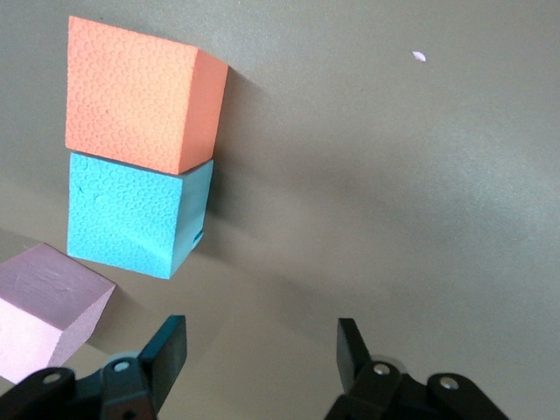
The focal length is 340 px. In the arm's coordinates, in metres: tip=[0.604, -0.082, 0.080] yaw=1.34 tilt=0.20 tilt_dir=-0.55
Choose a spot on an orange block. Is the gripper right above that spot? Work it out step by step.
Orange block: pixel (146, 92)
Where the gripper would land: (276, 266)
Gap right in the image ~ -0.053 m
Gap up in the image ~ 0.116 m
Image right, in the arm's axes = (cos(yaw), sin(yaw)) = (cos(1.34), sin(1.34)) = (0.229, 0.973)
Image up, in the arm's axes = (-sin(yaw), cos(yaw)) = (-0.973, 0.229)
Move = gap right * image right + gap up * image up = -0.053 * (0.229, 0.973) + 0.116 * (-0.973, 0.229) = (-0.125, -0.025) m
Goal = tip + move = (0.604, -0.082) + (-0.125, -0.025) = (0.479, -0.107) m
Length of the move = sqrt((-0.125)**2 + (-0.025)**2) = 0.127 m
Lined up (within 0.02 m)? 0.127 >= 0.02, so no
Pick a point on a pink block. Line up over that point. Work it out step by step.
Pink block: pixel (53, 297)
Where the gripper would land: (276, 266)
Gap right in the image ~ -0.145 m
Gap up in the image ~ -0.008 m
Image right, in the arm's axes = (cos(yaw), sin(yaw)) = (cos(1.34), sin(1.34)) = (0.229, 0.973)
Image up, in the arm's axes = (-sin(yaw), cos(yaw)) = (-0.973, 0.229)
Move = gap right * image right + gap up * image up = -0.145 * (0.229, 0.973) + (-0.008) * (-0.973, 0.229) = (-0.025, -0.143) m
Goal = tip + move = (0.604, -0.082) + (-0.025, -0.143) = (0.579, -0.225) m
Length of the move = sqrt((-0.025)**2 + (-0.143)**2) = 0.145 m
Lined up before moving (within 0.02 m)? 0.145 >= 0.02, so no
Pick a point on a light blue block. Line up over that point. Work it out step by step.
Light blue block: pixel (136, 218)
Where the gripper would land: (276, 266)
Gap right in the image ~ -0.067 m
Gap up in the image ~ 0.054 m
Image right, in the arm's axes = (cos(yaw), sin(yaw)) = (cos(1.34), sin(1.34)) = (0.229, 0.973)
Image up, in the arm's axes = (-sin(yaw), cos(yaw)) = (-0.973, 0.229)
Move = gap right * image right + gap up * image up = -0.067 * (0.229, 0.973) + 0.054 * (-0.973, 0.229) = (-0.068, -0.053) m
Goal = tip + move = (0.604, -0.082) + (-0.068, -0.053) = (0.536, -0.135) m
Length of the move = sqrt((-0.068)**2 + (-0.053)**2) = 0.086 m
Lined up before moving (within 0.02 m)? 0.086 >= 0.02, so no
